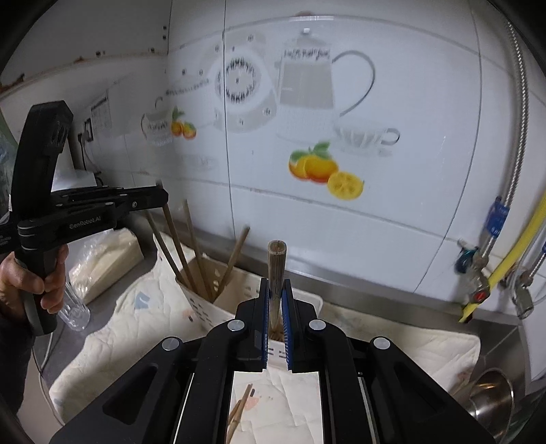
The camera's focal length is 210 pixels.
1. I need to know which is nearer the camera, pixel <347, 233> or pixel <368, 95>.
(a) pixel <368, 95>
(b) pixel <347, 233>
(a)
2. Which is further off, pixel <405, 336> or pixel <323, 146>?
(a) pixel <323, 146>
(b) pixel <405, 336>
(b)
3. Length of the straight line joining pixel <368, 95> and pixel <326, 314>?
(a) 63 cm
(b) 121 cm
(c) 32 cm
(c)
4. Let me know the depth of pixel <310, 159>.
(a) 17 cm
(b) 25 cm
(b)
5. How far is it from pixel <266, 144> over to pixel <347, 233>?
(a) 9 cm
(b) 16 cm
(b)
